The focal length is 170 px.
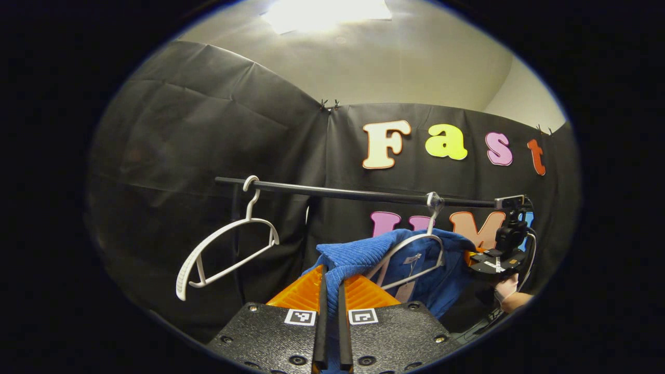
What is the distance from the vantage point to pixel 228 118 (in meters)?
0.463

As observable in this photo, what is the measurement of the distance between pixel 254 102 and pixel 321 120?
21.30 inches

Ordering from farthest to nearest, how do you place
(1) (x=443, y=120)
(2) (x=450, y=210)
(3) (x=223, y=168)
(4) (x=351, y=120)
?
(4) (x=351, y=120) → (1) (x=443, y=120) → (2) (x=450, y=210) → (3) (x=223, y=168)

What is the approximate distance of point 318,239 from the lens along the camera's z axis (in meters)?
0.874

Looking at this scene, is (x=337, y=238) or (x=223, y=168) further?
(x=337, y=238)

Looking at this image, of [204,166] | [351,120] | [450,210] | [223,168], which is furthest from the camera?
[351,120]

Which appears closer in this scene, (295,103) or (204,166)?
(204,166)

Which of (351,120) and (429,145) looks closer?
(429,145)

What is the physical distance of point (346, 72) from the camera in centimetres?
107.6

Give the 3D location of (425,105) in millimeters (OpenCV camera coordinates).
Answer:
(562, -583, 771)

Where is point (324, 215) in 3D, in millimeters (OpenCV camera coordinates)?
(-48, 163, 897)

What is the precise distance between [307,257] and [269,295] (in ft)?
1.113

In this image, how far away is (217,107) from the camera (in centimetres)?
41.5

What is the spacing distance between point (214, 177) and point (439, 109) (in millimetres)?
1157

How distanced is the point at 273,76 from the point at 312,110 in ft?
1.228

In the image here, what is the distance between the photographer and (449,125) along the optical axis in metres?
0.678

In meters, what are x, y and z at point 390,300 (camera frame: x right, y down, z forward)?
(0.035, 0.078, 0.076)

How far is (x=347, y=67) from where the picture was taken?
1.054 m

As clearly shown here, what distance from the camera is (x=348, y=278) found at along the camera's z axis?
0.112 m

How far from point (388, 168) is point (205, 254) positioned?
906mm

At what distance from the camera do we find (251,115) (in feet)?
1.824

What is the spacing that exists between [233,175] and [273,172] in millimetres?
205

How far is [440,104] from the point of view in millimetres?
769
